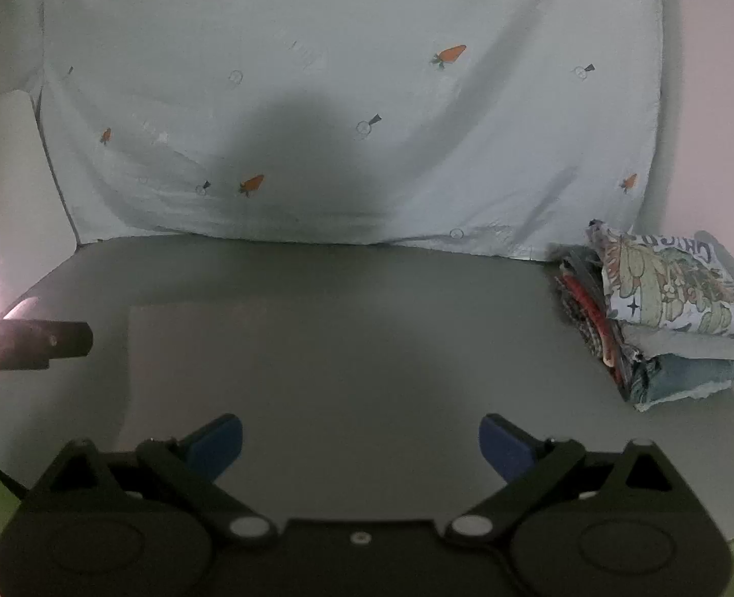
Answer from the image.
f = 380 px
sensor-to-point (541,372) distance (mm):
494
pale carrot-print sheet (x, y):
(356,97)
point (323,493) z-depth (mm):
348
